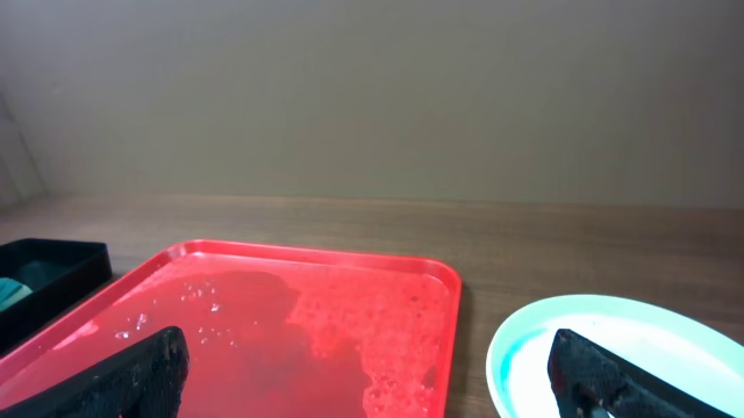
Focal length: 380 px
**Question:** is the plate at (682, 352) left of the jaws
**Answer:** No

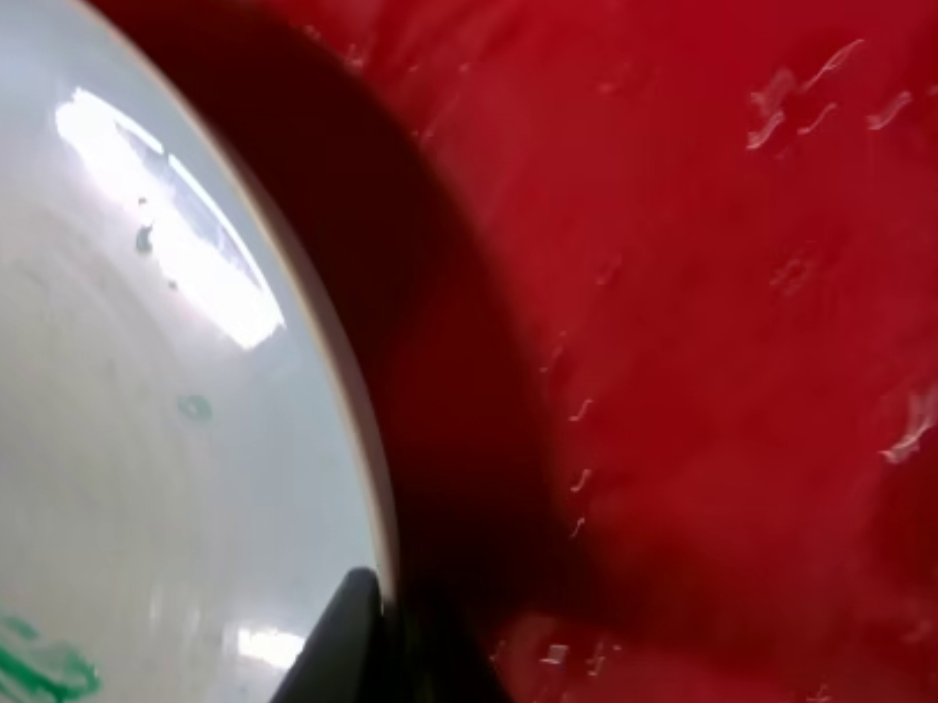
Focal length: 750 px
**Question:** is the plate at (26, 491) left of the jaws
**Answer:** Yes

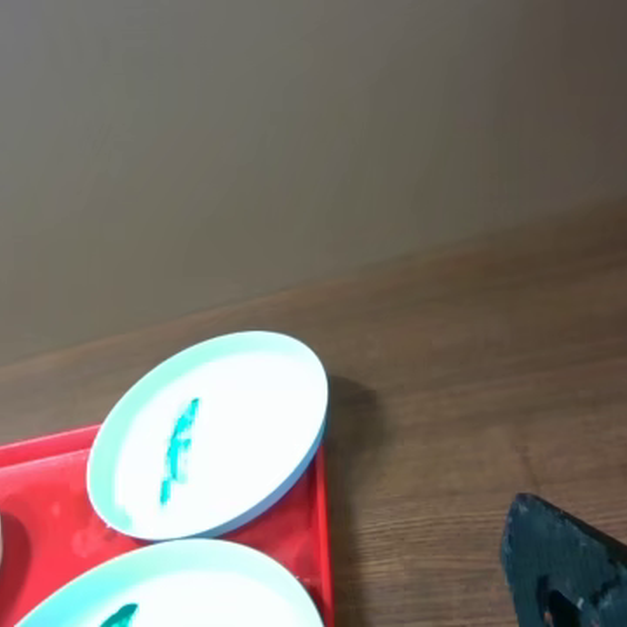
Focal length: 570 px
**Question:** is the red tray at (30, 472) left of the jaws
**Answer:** Yes

